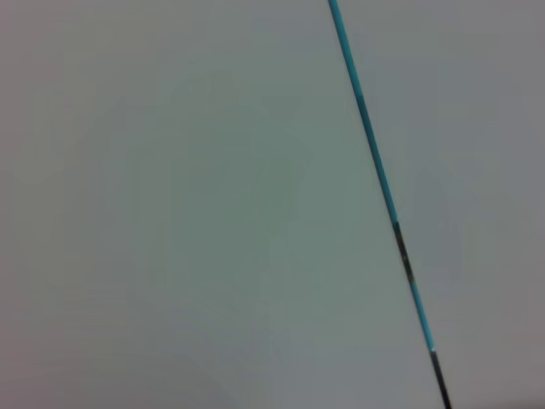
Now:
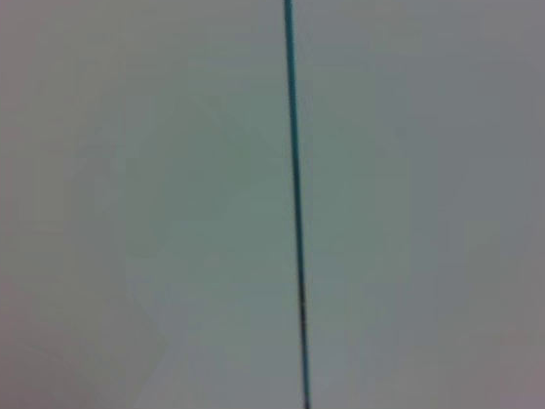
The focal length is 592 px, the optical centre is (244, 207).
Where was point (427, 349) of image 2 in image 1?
out of view
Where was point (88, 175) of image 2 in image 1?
[155, 191]
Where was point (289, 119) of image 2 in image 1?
[348, 79]
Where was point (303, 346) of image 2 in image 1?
[417, 304]
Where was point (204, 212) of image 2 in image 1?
[281, 197]
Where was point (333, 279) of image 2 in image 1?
[434, 231]
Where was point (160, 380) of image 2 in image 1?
[278, 371]
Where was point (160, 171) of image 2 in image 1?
[226, 168]
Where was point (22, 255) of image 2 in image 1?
[112, 284]
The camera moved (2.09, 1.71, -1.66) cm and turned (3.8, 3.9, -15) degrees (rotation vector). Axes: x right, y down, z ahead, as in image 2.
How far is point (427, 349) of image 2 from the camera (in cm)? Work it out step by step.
Match in image 1: out of view, so can't triangulate
Estimated depth ≈ 36.8 cm
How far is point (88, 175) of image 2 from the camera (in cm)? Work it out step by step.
Match in image 1: (155, 191)
Lens distortion: small
Without the rotation = (155, 191) rotated by (-3.8, -3.9, 15) degrees = (116, 202)
Shift in x = 116 − 88 = 28 px
Pixels from centre = 116 − 244 = -128 px
Depth = (focal length × move right − pixels from centre × move ahead) / shift = (592 × 2.09 − (-128) × (-1.66)) / 28 = (1237.28 − 212.48) / 28 = 1024.8 / 28 = 36.6 cm
